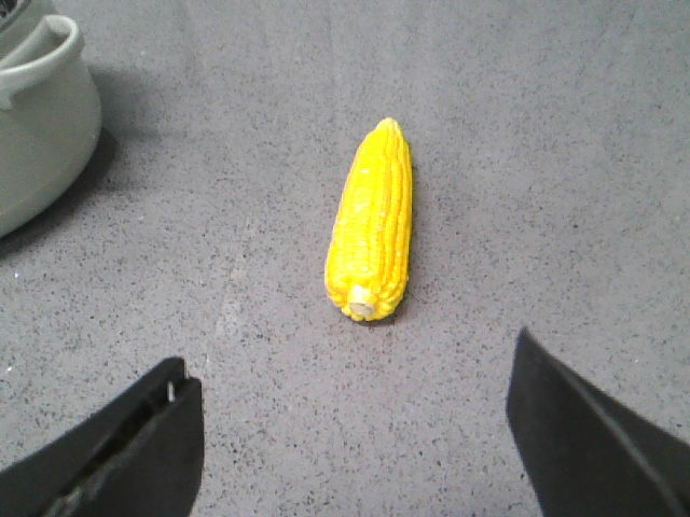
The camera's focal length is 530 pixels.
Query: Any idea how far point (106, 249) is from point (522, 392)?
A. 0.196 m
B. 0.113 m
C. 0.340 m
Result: C
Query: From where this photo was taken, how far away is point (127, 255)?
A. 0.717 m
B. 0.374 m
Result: B
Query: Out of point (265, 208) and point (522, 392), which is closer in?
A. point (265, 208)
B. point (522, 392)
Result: B
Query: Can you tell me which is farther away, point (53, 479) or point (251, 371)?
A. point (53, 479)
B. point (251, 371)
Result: B
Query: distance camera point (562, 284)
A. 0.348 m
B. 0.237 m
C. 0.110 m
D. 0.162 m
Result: A
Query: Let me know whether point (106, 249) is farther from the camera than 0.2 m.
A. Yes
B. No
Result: A
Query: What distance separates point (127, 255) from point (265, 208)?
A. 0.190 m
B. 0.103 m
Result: B
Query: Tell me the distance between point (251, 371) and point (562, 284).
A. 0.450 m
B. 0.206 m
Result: B
